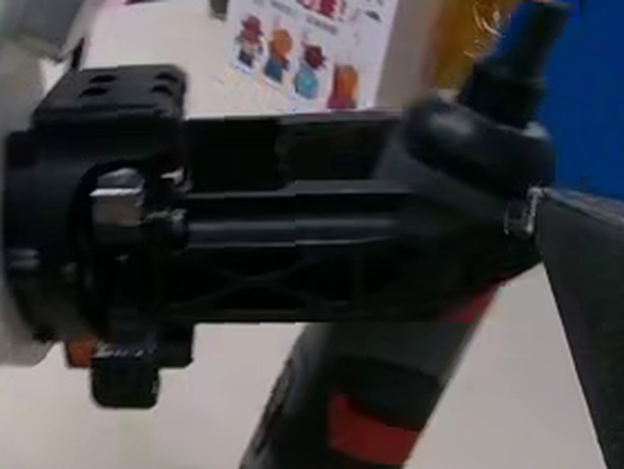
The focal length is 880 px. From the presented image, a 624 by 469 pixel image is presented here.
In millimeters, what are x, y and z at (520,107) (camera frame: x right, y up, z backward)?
(39, 25, -175)

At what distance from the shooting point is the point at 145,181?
171mm

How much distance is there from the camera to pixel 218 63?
2.503ft

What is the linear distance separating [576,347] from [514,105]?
0.265 feet

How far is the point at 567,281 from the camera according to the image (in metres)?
0.104

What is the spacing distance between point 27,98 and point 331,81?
0.532 meters

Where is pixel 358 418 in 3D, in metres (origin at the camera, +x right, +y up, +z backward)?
(0.009, -0.040, -0.201)

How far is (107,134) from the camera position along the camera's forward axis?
17.2 cm

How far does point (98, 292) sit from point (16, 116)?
0.040 meters

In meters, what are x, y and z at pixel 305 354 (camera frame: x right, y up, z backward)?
(-0.002, -0.027, -0.205)

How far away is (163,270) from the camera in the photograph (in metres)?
0.173

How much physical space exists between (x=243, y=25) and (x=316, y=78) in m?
0.092

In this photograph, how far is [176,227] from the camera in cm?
17.1

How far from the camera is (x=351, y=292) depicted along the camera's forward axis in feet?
0.583

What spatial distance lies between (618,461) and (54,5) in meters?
0.119

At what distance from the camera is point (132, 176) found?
0.559 feet

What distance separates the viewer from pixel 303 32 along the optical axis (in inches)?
27.66
